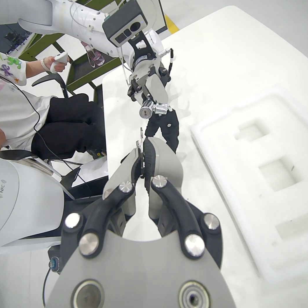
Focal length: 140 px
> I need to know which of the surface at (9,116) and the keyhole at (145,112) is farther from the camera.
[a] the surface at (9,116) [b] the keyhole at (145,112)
a
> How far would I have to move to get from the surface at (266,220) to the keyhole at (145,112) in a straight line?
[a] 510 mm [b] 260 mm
b
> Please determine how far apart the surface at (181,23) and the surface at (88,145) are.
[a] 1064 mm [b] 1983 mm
b
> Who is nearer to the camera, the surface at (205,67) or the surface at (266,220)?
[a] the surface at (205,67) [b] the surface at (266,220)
b
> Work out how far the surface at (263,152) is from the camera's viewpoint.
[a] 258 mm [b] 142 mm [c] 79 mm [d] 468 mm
a
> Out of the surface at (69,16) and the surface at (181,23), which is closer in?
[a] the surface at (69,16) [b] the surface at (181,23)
a
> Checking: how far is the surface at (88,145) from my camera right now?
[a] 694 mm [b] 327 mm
a
